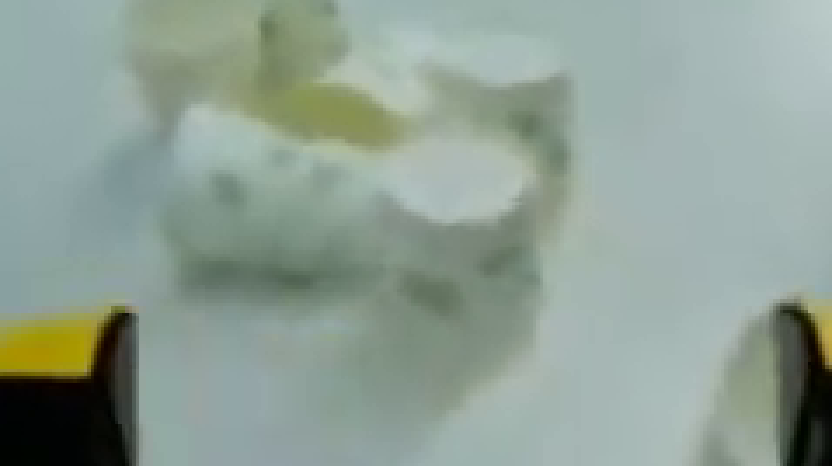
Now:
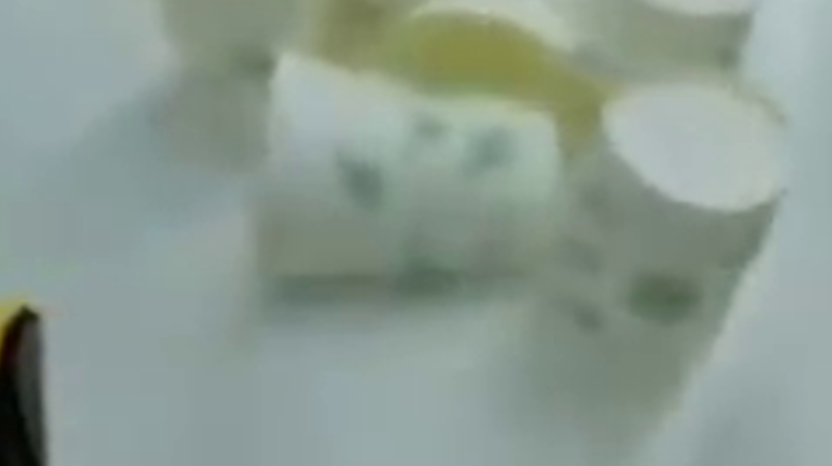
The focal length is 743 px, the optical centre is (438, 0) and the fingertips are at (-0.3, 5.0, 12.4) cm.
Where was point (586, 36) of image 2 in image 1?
[428, 104]
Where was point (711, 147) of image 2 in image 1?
[468, 177]
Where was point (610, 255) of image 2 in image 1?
[387, 257]
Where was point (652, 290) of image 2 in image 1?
[421, 292]
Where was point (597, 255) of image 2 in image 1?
[380, 258]
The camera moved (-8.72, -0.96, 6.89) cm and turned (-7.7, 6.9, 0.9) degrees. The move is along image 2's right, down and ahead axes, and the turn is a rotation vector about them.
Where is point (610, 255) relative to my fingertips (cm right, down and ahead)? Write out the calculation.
Same point in image 1: (387, 257)
Lens distortion: large, but it has little effect on this depth
Without the rotation = (387, 257) rotated by (7.7, -6.9, -0.9) degrees = (303, 154)
Disparity in x = 303 - 610 = -307 px
Pixels from centre = 303 - 438 = -135 px
Depth = (focal length · move right - pixels from centre · move ahead) / disparity = (743 · (-8.72) - (-135) · 6.89) / (-307) = (-6478.96 - (-930.15)) / (-307) = -5548.81 / (-307) = 18.1 cm
Right of the camera ≈ 4.5 cm
Down from the camera ≈ 6.6 cm
From the fingertips = (right, down, depth) - fingertips = (4.5, 6.6, 18.1) - (-0.3, 5.0, 12.4) = (4.8, 1.6, 5.7) cm
Between the fingers? no
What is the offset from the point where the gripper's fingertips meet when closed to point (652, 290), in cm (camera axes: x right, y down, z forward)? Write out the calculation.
Same point in image 1: (421, 292)
Lens distortion: large, but it has little effect on this depth
Without the rotation = (421, 292) rotated by (7.7, -6.9, -0.9) degrees = (337, 185)
Disparity in x = 337 - 652 = -315 px
Pixels from centre = 337 - 438 = -101 px
Depth = (focal length · move right - pixels from centre · move ahead) / disparity = (743 · (-8.72) - (-101) · 6.89) / (-315) = (-6478.96 - (-695.89)) / (-315) = -5783.07 / (-315) = 18.4 cm
Right of the camera ≈ 5.7 cm
Down from the camera ≈ 7.8 cm
From the fingertips = (right, down, depth) - fingertips = (5.7, 7.8, 18.4) - (-0.3, 5.0, 12.4) = (6.0, 2.8, 6.0) cm
Between the fingers? no
